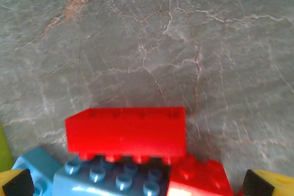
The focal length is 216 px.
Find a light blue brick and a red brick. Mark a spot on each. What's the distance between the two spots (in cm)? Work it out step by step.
Light blue brick: pixel (113, 189), depth ≈ 11.8 cm
Red brick: pixel (126, 130), depth ≈ 10.8 cm
Gap across the image ≈ 3.5 cm
Depth gap = 11.8 - 10.8 = 1.0 cm
Straight-line distance = √(gap across the image² + depth gap²) = √(3.5² + 1.0²) = 3.6 cm
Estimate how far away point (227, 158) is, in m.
0.130
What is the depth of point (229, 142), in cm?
12.9
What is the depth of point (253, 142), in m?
0.125
